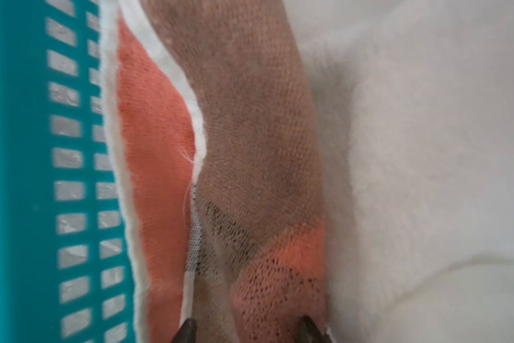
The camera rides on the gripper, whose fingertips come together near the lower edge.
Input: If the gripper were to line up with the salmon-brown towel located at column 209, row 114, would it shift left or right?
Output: Left
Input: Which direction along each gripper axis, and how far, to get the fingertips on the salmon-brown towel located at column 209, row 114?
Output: Left 1.4 cm, up 7.0 cm, forward 3.9 cm
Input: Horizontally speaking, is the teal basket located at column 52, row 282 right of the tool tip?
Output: No
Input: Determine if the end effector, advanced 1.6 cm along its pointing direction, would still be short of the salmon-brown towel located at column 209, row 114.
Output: Yes
